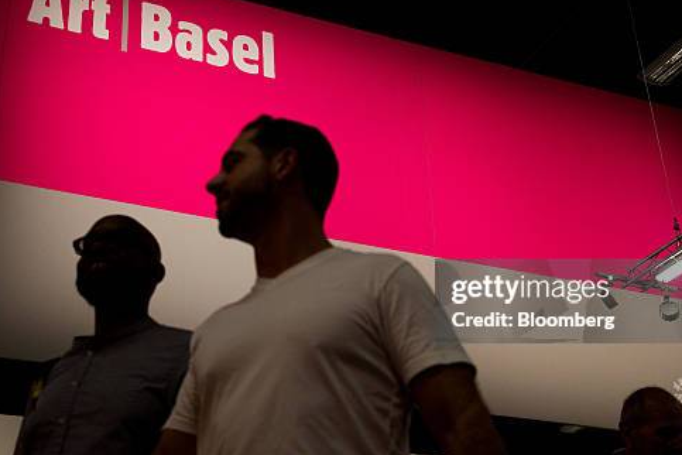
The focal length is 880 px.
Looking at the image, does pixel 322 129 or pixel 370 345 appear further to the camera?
pixel 322 129

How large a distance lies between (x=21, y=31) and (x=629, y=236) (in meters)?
3.20

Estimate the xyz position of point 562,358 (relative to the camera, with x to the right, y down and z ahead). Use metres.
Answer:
(1.07, 0.63, 4.21)

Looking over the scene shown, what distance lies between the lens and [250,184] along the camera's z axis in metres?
1.56

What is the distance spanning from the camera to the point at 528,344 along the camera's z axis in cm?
413

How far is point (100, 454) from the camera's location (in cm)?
169

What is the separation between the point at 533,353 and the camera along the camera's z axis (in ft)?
13.5

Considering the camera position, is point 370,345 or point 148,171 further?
point 148,171

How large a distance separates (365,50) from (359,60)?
96mm

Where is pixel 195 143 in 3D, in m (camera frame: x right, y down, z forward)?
(-0.62, -0.36, 3.77)

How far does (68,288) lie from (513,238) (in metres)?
2.17

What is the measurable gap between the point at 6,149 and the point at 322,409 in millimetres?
2525

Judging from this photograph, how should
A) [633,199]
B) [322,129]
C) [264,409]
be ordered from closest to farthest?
[264,409] < [322,129] < [633,199]

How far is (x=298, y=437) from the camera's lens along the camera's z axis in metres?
1.21

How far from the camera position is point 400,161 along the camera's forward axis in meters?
4.25

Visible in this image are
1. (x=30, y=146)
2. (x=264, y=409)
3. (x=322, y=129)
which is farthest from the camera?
(x=322, y=129)

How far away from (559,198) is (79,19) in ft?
8.31

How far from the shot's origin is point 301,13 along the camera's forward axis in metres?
4.86

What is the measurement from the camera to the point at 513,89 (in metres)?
4.94

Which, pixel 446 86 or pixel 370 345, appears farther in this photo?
pixel 446 86

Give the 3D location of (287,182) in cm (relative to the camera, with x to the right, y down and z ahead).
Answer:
(-10, -8, 157)

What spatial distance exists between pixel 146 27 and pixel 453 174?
164 centimetres

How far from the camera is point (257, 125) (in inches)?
66.2
